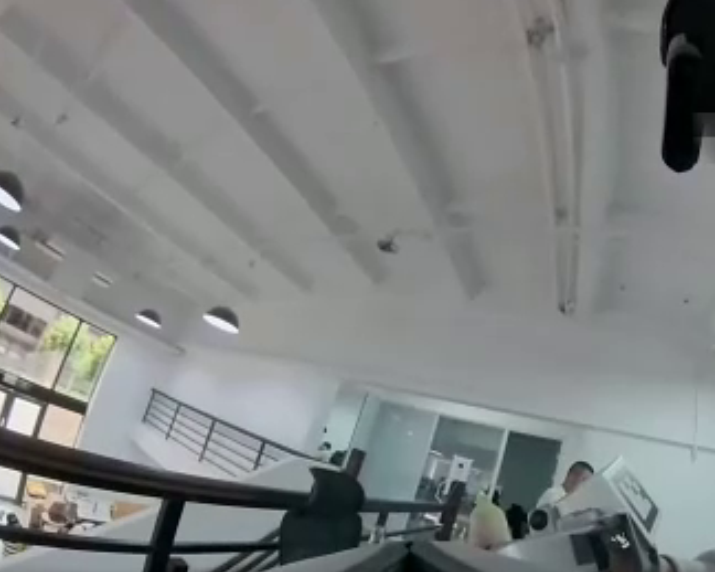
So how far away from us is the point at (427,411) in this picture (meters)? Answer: Depth: 4.822 m.
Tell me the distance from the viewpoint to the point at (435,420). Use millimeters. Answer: I'd estimate 4671 mm.
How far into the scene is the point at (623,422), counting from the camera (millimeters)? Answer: About 2285 mm from the camera.
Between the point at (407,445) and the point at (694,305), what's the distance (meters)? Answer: My estimate is 4.210 m.
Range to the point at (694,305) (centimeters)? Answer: That's 222.7 cm.
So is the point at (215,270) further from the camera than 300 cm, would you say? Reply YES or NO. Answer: YES.
